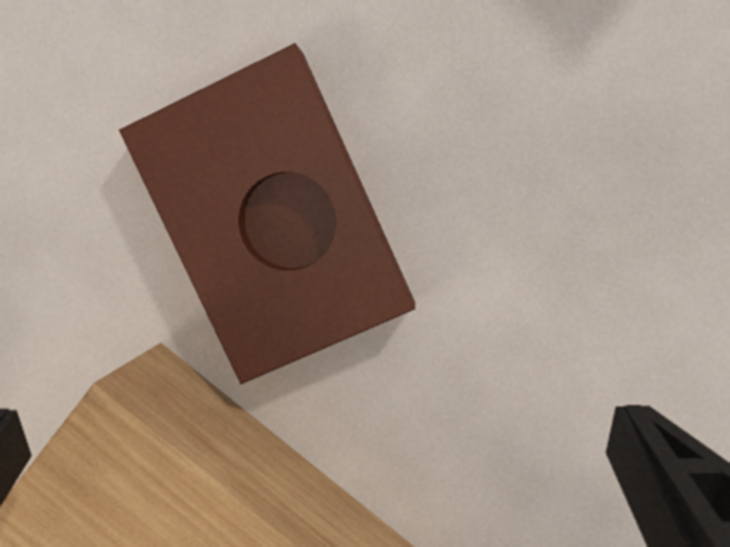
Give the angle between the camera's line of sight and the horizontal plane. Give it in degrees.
82°.
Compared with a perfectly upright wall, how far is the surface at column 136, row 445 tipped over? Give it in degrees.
90°.
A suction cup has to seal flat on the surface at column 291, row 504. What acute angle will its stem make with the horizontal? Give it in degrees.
0°.
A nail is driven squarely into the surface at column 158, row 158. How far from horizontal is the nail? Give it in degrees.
90°.
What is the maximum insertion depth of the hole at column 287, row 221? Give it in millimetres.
6mm.
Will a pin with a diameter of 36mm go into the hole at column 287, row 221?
No.
